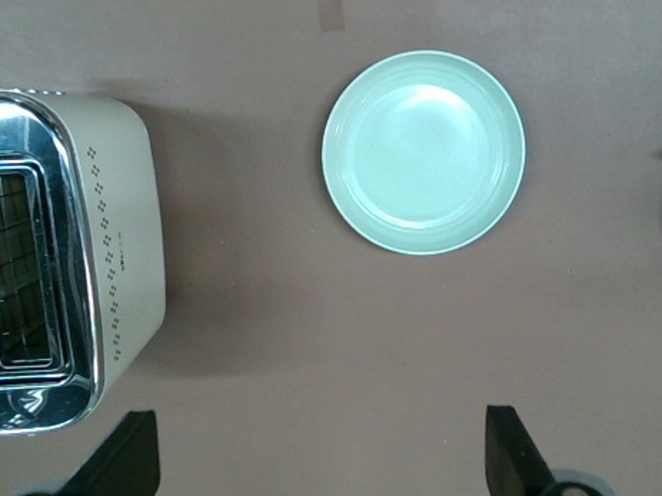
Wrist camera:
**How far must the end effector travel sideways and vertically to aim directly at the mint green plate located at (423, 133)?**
7.3 centimetres right, 10.4 centimetres up

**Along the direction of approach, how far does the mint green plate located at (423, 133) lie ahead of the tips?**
about 40.1 centimetres

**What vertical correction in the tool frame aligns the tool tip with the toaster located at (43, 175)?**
6.8 centimetres up

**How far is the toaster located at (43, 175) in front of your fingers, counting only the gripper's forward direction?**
about 21.1 centimetres

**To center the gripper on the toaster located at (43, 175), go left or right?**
left

